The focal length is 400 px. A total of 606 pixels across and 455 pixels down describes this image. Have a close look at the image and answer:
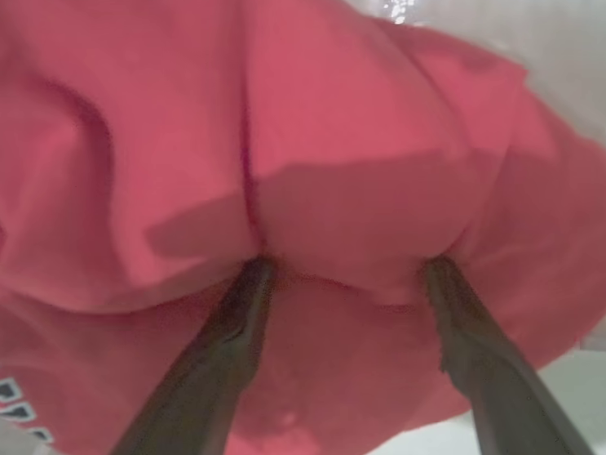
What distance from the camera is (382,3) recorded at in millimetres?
100

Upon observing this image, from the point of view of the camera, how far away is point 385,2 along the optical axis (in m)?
0.099

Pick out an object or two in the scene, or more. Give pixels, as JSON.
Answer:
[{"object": "red fabric garment", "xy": [211, 127]}]

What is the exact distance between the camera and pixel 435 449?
15.2cm

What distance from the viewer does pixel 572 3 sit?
8.6 cm

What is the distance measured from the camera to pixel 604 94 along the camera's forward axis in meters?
0.096
